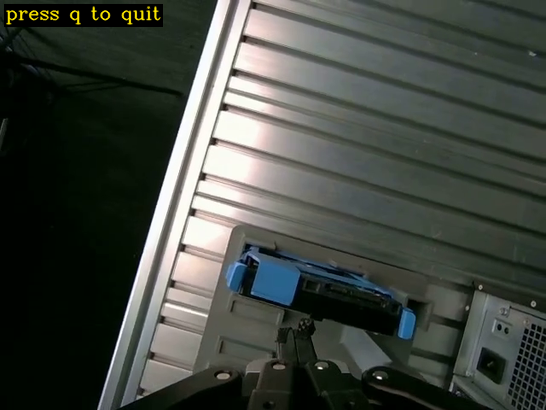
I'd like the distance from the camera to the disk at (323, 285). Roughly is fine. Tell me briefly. 209mm, roughly.
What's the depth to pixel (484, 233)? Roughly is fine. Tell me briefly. 367mm.
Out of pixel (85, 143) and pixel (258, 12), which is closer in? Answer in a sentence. It looks like pixel (258, 12) is nearer.
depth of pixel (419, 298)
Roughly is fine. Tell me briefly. 323mm, roughly.
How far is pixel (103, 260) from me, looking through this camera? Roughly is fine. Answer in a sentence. It's about 1153mm away.
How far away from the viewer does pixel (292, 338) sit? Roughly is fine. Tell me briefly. Approximately 158mm.
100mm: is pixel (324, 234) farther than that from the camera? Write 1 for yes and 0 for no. 1
